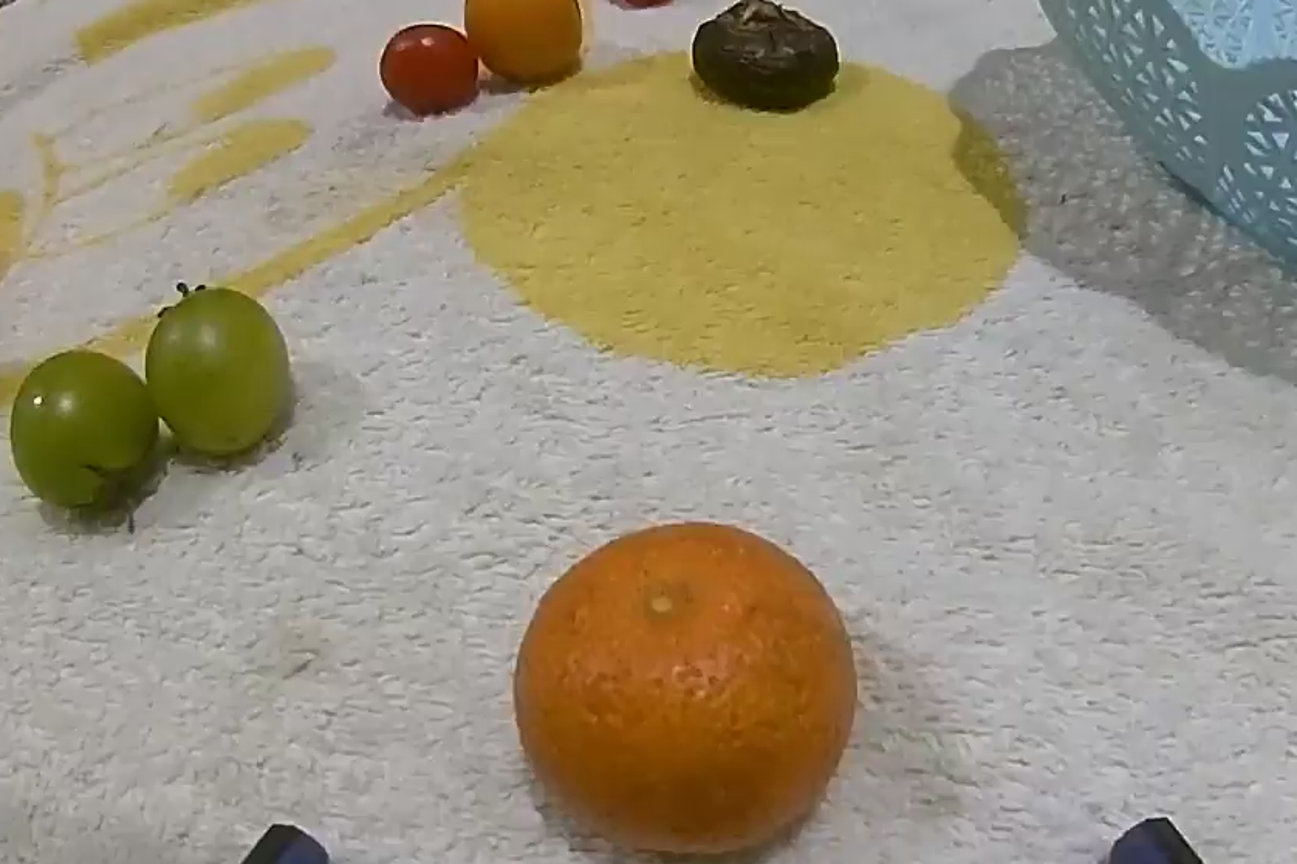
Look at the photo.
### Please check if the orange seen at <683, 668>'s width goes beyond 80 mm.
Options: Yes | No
No

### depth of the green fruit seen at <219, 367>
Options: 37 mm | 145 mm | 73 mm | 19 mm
145 mm

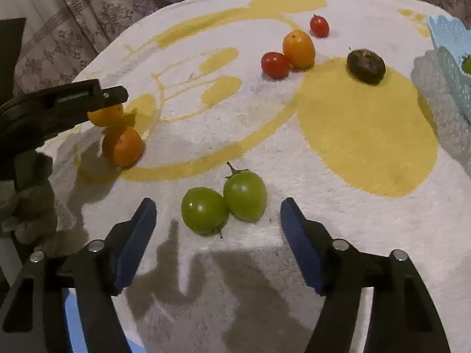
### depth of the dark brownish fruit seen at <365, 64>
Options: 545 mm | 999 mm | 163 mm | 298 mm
163 mm

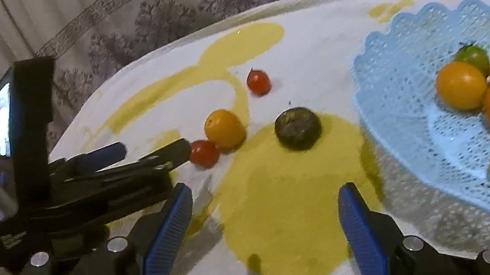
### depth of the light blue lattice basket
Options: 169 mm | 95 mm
169 mm

